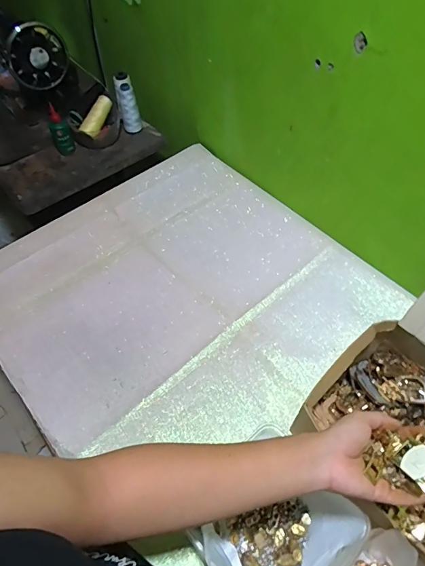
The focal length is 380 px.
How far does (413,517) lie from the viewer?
44.2 centimetres

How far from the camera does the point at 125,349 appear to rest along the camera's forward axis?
0.629 m

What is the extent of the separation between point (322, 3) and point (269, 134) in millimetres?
267

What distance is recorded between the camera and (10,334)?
0.659 metres

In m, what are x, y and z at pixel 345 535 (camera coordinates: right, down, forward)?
(0.151, 0.286, 0.434)

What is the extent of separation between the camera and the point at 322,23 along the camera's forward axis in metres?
0.528

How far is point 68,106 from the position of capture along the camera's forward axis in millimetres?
1053

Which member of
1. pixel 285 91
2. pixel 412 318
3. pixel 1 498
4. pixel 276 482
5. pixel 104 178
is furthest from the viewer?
pixel 104 178

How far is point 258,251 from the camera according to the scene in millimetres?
752

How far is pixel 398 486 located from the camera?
372mm

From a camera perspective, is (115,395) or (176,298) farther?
(176,298)

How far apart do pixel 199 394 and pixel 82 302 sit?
11.02 inches

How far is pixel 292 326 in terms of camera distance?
25.46 inches

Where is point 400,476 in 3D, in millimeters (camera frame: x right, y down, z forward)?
(186, 190, 376)

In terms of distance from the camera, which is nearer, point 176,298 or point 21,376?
point 21,376

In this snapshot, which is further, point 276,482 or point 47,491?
point 276,482

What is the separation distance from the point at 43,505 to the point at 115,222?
614mm

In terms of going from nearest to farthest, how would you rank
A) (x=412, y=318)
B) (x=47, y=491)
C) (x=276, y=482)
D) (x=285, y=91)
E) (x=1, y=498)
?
(x=1, y=498), (x=47, y=491), (x=276, y=482), (x=412, y=318), (x=285, y=91)

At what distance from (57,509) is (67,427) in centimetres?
31.6

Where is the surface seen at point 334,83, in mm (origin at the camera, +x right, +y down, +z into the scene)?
(185, -303, 581)

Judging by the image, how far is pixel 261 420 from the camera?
0.556 metres

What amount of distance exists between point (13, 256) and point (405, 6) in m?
0.731

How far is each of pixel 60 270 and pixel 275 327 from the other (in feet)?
1.381
